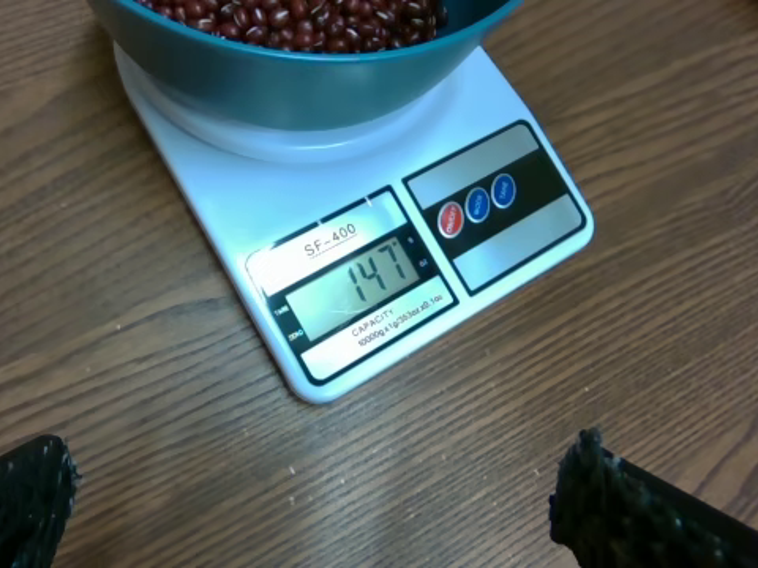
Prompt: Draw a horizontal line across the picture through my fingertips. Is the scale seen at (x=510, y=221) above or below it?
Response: In the picture, the scale seen at (x=510, y=221) is above the fingertips.

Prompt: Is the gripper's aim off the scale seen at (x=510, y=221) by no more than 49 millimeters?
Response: no

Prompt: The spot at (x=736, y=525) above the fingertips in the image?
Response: No.

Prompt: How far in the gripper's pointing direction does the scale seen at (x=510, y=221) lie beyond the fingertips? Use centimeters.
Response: Looks like 13.6 centimeters.

